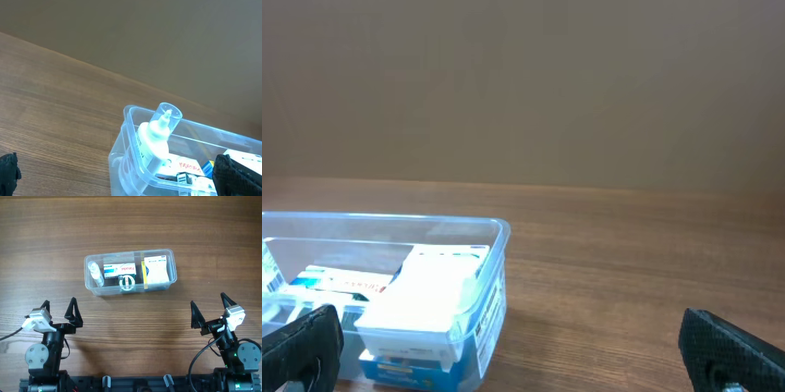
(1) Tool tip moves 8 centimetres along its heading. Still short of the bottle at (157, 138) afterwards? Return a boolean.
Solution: True
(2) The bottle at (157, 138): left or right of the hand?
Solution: Looks like right.
